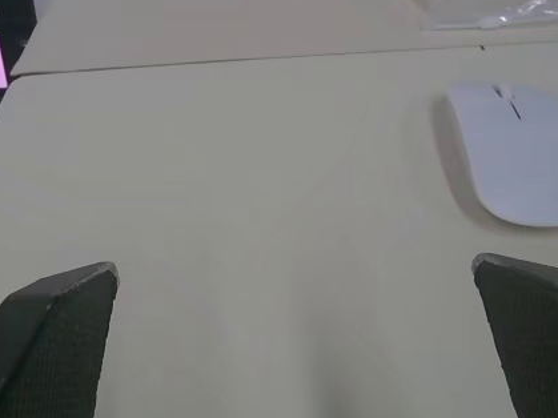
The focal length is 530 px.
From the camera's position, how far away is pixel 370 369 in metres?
0.18

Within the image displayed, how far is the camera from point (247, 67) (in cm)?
34.9

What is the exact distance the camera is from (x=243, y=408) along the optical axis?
170 mm

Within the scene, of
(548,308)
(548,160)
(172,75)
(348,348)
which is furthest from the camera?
(172,75)

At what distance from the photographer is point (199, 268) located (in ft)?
0.71

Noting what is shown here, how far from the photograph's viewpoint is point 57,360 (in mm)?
70

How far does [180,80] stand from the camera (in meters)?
0.34

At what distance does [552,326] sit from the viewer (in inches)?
3.06

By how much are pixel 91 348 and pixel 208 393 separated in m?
0.10

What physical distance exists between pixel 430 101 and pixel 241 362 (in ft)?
0.67

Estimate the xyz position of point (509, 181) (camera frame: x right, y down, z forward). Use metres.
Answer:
(0.104, -0.012, 0.243)

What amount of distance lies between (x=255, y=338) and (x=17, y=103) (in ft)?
0.78

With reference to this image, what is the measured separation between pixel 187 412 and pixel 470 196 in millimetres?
161

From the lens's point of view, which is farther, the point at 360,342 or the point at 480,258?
the point at 360,342

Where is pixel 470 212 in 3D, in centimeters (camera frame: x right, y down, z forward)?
(8.6, 0.2, 24.1)

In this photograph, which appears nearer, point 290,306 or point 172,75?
point 290,306

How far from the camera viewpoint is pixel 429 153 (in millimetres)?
274

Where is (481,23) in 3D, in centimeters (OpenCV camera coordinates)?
(14.0, -12.9, 37.3)

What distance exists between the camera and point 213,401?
0.17 metres

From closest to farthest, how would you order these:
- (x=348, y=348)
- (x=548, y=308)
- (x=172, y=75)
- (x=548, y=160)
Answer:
1. (x=548, y=308)
2. (x=348, y=348)
3. (x=548, y=160)
4. (x=172, y=75)

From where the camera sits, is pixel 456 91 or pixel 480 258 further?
pixel 456 91

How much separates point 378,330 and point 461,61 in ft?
0.75

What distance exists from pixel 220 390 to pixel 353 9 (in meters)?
0.33
